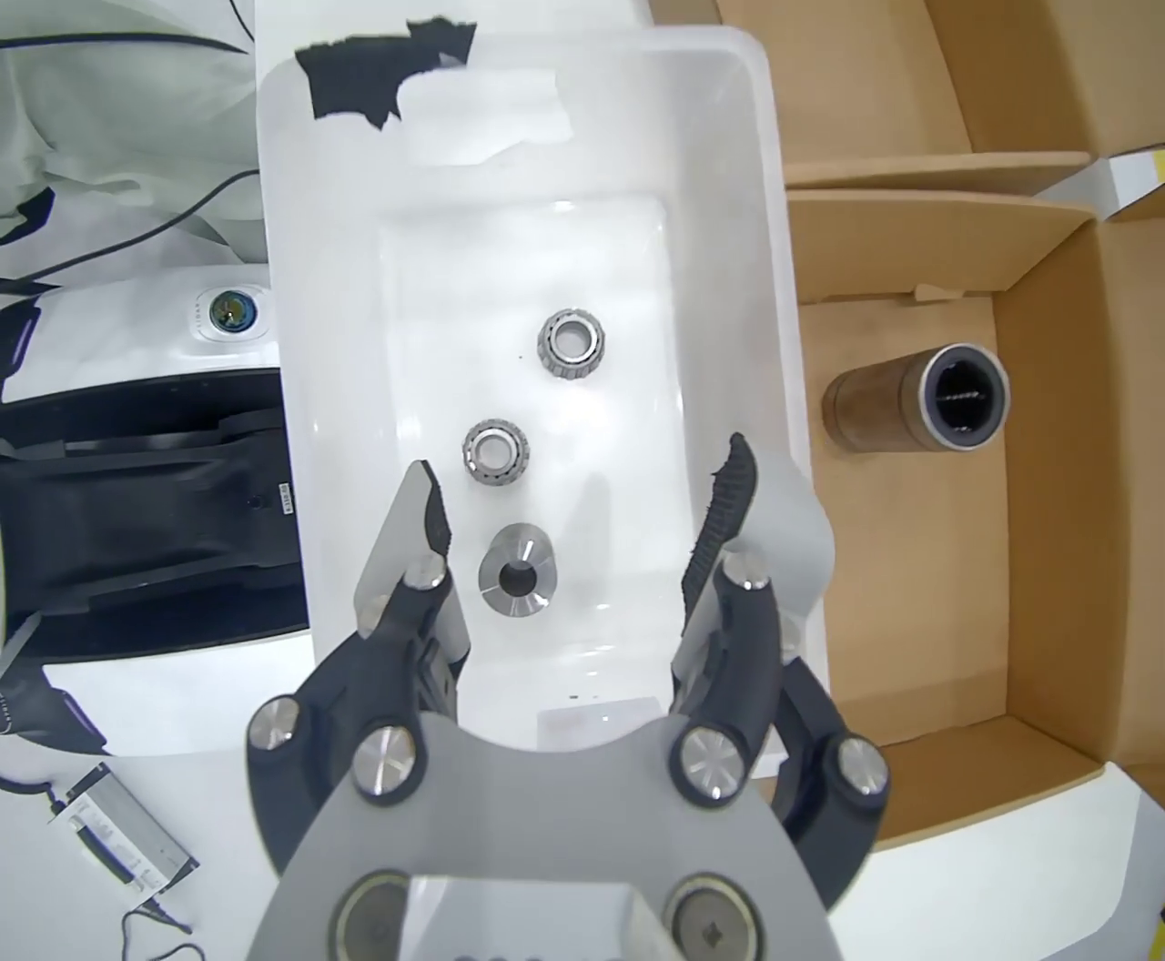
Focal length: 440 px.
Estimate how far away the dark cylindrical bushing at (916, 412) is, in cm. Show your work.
True size ~ 4.6 cm
Edge pixels: (916, 354), (917, 451)
Size in pixels = sqrt((917 - 916)**2 + (451 - 354)**2) = 97 px
Distance from the camera = focal length * true size / size in pixels = 440 * 4.6 / 97 = 20.9 cm
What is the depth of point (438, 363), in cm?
24.8
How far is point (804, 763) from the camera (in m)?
0.074
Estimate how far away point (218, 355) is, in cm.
45.2
